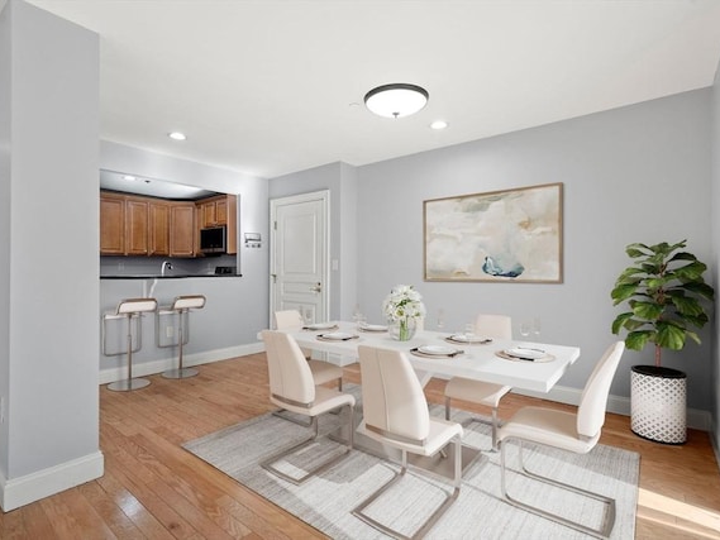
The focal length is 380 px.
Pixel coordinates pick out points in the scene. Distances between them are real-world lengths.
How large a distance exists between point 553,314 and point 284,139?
10.4ft

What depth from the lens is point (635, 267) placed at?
3.06m

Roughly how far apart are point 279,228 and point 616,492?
4.66 m

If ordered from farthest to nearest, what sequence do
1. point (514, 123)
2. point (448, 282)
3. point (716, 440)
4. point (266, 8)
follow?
1. point (448, 282)
2. point (514, 123)
3. point (716, 440)
4. point (266, 8)

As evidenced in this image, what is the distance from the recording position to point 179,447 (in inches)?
103

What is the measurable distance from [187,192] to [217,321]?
173 centimetres

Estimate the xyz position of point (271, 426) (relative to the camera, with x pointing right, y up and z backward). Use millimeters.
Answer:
(-695, -1233, -2946)

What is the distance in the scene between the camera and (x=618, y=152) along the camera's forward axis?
3.18m

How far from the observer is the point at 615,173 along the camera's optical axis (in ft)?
10.5

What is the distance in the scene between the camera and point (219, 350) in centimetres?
498

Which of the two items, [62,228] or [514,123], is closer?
[62,228]

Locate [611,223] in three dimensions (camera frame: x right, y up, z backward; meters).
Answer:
(2.15, 0.40, -3.21)

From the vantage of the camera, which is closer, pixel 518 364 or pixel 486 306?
pixel 518 364

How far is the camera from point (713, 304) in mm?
2703

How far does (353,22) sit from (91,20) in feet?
4.74

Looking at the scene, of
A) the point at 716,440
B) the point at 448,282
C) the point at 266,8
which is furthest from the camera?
the point at 448,282

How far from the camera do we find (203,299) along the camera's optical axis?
4388 millimetres

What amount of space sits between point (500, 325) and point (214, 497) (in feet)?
7.59

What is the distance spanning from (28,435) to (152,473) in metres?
0.68

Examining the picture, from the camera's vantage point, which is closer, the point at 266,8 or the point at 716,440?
the point at 266,8

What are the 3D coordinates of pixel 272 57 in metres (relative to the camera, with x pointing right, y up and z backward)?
(-0.56, 1.37, -2.41)

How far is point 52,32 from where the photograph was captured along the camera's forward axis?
6.61ft

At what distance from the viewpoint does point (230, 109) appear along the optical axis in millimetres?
3202
